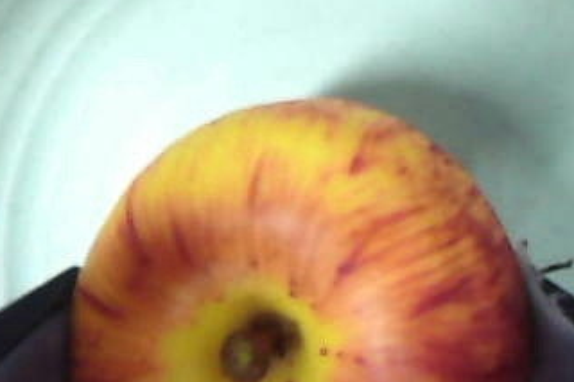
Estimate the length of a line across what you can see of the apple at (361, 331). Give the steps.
Real size ≈ 6.2 cm
Edge pixels: (73, 338), (528, 328)
Size in the image = sqrt((528 - 73)^2 + (338 - 328)^2) = 455 px
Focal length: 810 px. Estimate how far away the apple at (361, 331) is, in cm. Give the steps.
Depth = focal length * real size / size in the image = 810 * 6.2 / 455 = 11.0 cm
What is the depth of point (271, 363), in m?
0.11
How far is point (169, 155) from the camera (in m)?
0.12
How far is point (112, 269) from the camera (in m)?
0.11
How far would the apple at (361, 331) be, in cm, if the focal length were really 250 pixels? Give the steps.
Depth = focal length * real size / size in the image = 250 * 6.2 / 455 = 3.4 cm
